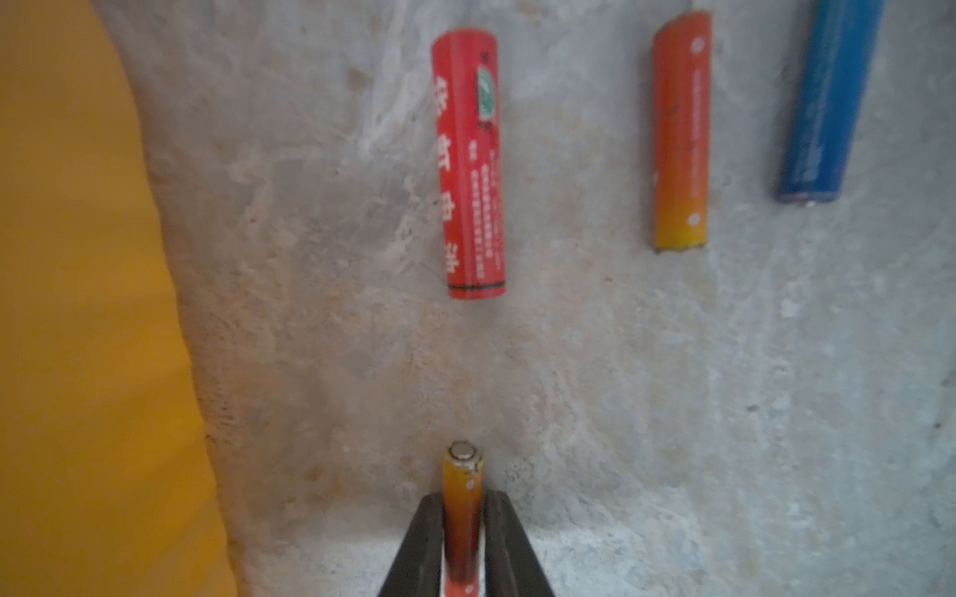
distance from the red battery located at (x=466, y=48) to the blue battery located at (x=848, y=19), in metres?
About 0.079 m.
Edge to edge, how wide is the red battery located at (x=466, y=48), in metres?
About 0.013 m.
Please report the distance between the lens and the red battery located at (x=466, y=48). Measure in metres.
About 0.065 m.
